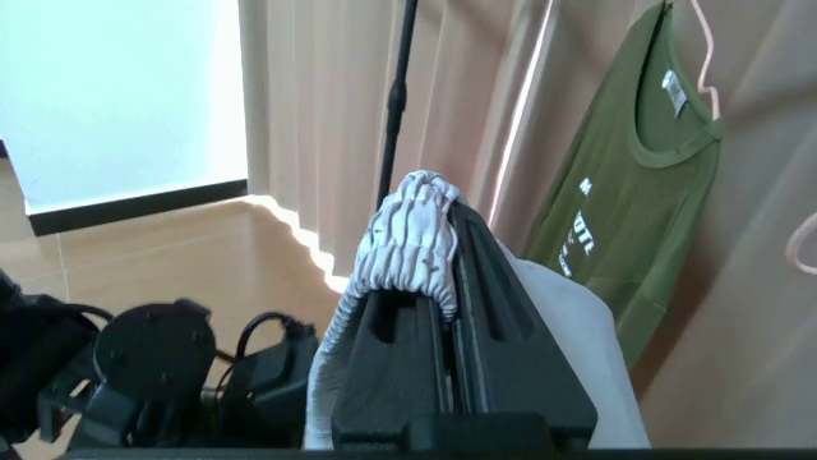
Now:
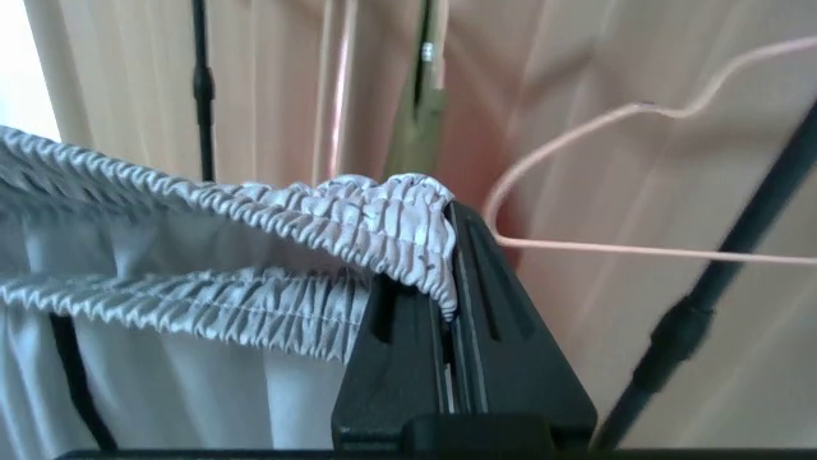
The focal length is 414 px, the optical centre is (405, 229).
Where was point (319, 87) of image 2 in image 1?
[497, 105]
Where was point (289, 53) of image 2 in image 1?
[472, 73]
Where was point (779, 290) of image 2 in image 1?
out of view
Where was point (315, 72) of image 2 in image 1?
[494, 91]
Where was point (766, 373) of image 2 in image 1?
out of view
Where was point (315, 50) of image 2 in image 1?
[498, 71]
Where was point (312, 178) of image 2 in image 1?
[472, 189]
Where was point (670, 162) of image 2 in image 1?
out of view
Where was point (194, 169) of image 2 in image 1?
[357, 172]
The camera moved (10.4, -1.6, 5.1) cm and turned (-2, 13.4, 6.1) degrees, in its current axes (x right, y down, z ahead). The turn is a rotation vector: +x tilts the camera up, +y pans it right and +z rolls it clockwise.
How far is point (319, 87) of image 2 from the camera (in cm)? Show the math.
Match in image 1: (497, 105)
Lens distortion: small
With the camera's turn undone = (497, 105) rotated by (2, -13.4, -6.1) degrees = (385, 88)
Disparity in x = 385 - 319 = 66 px
Pixels from centre = 385 - 405 = -20 px
Depth = (focal length * move right - pixels from centre * move ahead) / disparity = (414 * 10.4 - (-20) * 5.1) / 66 = (4305.6 - (-102)) / 66 = 4407.6 / 66 = 66.8 cm
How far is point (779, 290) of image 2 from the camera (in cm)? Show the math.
Match in image 1: out of view, so can't triangulate
Depth ≈ 49.1 cm
